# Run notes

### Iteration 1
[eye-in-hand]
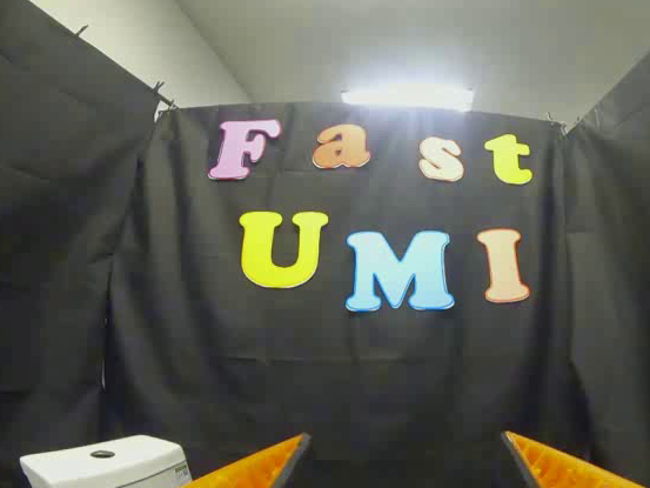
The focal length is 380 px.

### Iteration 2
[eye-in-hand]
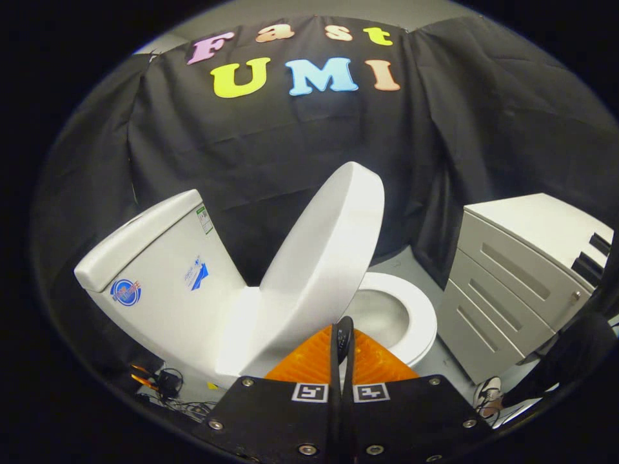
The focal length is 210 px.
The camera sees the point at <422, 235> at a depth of 114 cm.
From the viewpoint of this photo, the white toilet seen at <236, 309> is 42 cm away.

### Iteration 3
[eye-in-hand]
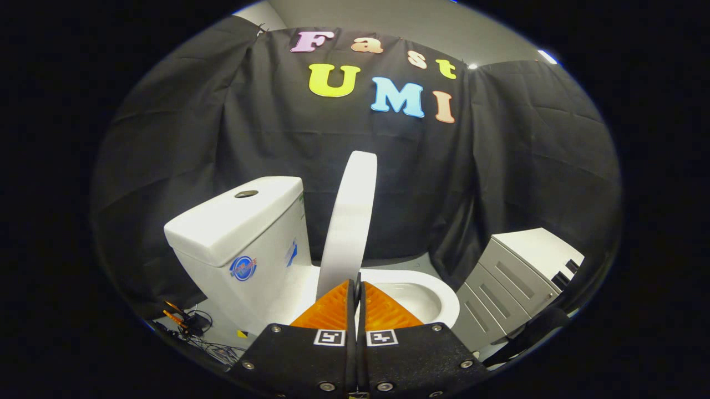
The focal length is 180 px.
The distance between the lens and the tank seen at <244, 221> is 19 cm.
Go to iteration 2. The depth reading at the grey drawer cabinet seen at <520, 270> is 23 cm.
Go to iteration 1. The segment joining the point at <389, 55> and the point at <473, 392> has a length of 285 cm.
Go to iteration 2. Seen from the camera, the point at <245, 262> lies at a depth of 113 cm.
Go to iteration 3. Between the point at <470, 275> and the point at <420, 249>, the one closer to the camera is the point at <470, 275>.
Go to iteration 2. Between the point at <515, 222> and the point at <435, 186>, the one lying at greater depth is the point at <435, 186>.
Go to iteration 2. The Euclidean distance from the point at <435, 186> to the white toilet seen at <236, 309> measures 114 cm.
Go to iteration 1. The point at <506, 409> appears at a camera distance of 99 cm.
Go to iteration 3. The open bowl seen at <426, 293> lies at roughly 50 cm from the camera.
